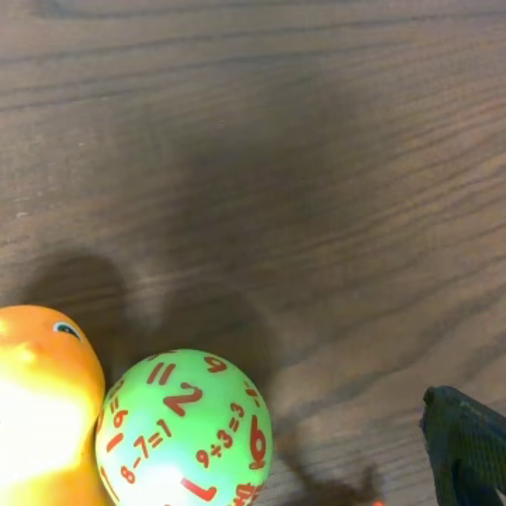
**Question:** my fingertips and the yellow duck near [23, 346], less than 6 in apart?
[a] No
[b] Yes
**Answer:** [b] Yes

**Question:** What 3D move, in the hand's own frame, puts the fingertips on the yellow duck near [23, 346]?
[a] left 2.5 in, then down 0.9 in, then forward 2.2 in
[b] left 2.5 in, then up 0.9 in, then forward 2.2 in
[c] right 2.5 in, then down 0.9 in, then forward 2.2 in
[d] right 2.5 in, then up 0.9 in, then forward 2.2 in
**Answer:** [a] left 2.5 in, then down 0.9 in, then forward 2.2 in

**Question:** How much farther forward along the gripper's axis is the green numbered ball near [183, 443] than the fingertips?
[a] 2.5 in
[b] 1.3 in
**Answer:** [b] 1.3 in

